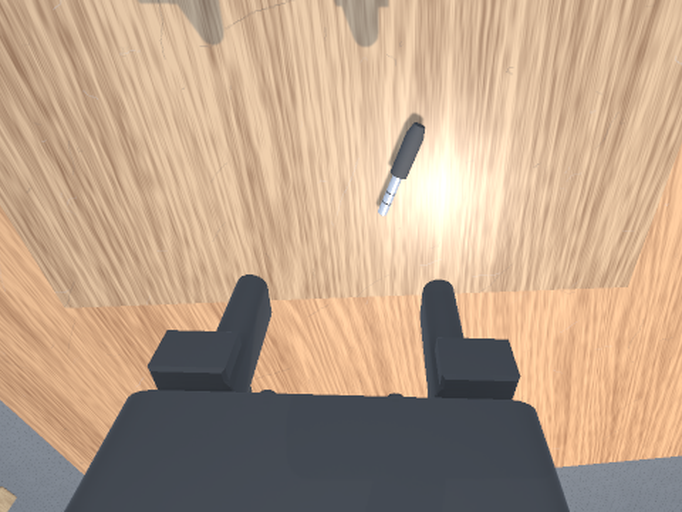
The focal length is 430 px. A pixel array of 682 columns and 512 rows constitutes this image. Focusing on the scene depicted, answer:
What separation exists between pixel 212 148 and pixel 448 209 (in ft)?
0.514

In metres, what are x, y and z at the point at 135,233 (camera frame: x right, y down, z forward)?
(-0.144, -0.016, 0.314)

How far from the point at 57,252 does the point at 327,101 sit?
231 mm

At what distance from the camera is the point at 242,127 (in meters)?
0.263

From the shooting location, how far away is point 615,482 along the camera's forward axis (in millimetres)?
1971

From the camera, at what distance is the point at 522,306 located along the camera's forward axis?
0.331 metres

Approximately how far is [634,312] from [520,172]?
0.166m

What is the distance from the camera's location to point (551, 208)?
0.915ft

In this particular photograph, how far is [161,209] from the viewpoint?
0.988 ft

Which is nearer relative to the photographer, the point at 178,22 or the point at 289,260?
the point at 178,22

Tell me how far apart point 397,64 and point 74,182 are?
0.221 meters

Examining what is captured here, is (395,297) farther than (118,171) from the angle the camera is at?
Yes

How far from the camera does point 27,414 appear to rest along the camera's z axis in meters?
0.453

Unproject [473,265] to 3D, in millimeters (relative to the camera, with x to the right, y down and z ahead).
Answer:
(99, 7, 310)

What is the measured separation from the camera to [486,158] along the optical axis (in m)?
0.263

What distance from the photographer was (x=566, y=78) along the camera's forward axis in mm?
232

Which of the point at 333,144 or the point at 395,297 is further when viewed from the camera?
the point at 395,297

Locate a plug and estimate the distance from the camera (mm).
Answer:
(402, 164), 257 mm
